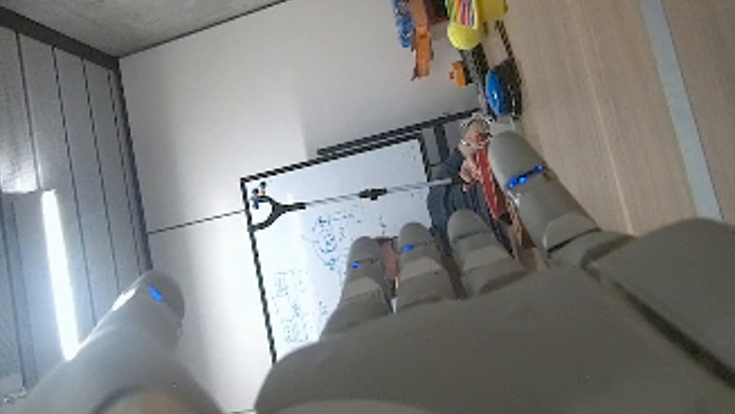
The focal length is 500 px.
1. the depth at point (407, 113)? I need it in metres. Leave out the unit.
2.35
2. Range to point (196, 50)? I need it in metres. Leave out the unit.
2.38
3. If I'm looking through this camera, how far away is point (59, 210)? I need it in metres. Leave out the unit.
1.83
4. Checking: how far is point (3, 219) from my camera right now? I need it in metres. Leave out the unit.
1.57
